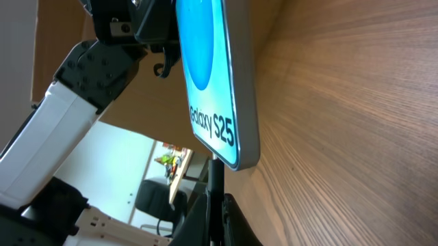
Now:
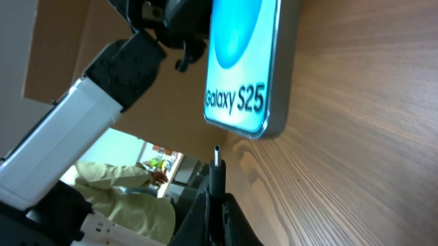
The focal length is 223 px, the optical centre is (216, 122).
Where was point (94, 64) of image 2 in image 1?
moved
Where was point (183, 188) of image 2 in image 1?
[195, 183]
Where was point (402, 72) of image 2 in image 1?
[389, 53]
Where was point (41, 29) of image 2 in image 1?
[41, 36]
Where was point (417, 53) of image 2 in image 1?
[403, 32]
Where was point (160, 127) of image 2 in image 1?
[162, 124]
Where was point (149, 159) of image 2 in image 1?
[160, 156]
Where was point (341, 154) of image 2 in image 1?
[331, 141]
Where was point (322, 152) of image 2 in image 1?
[314, 139]
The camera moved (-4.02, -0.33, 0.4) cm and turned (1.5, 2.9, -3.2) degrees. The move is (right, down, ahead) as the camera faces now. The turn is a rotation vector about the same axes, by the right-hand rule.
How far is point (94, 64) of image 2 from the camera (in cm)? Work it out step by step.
In image 1: it moved, so can't triangulate
Estimated depth ≈ 22.1 cm
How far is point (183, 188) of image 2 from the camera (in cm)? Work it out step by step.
In image 1: (195, 183)
Lens distortion: small
Without the rotation = (195, 183) rotated by (-1.5, -2.9, 3.2) degrees = (180, 188)
Shift in x = 180 - 183 = -3 px, too small to triangulate
Estimated depth ≈ 247.3 cm
